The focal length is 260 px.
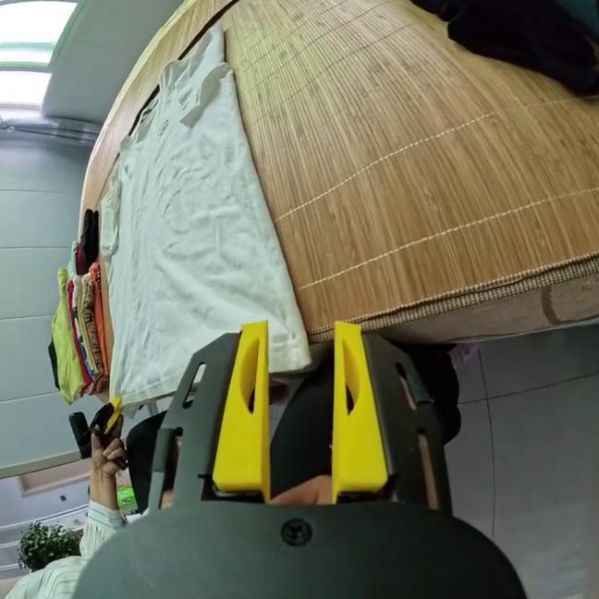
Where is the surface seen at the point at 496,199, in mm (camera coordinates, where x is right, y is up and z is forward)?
(126, 70, 133)

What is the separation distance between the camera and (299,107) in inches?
9.46

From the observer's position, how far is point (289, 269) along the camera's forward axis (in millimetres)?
234

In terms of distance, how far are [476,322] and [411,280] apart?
0.07 metres

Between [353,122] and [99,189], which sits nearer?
[353,122]

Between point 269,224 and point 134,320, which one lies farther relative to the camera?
point 134,320

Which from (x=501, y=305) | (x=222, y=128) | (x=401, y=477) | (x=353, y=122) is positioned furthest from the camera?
(x=222, y=128)

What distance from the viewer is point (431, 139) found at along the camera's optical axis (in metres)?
0.16

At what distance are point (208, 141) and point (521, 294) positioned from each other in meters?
0.41

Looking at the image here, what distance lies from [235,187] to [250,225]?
0.205ft

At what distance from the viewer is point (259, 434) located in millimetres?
66

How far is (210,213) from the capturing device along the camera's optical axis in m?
0.32

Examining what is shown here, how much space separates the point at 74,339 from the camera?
0.69 meters

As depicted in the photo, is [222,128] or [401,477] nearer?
[401,477]

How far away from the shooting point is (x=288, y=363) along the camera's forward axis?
0.712 feet

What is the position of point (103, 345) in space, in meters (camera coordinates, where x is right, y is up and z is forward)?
(-0.673, -0.131, 0.724)

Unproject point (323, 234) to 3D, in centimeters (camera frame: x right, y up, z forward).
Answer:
(2.0, 5.5, 21.5)

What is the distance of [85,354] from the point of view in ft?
2.24

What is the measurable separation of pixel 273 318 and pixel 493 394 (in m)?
0.80

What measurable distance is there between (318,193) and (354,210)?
0.04 meters

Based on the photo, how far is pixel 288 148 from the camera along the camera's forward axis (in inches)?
9.65

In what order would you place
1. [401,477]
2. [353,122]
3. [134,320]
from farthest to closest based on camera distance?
[134,320], [353,122], [401,477]

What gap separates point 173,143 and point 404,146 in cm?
45.5
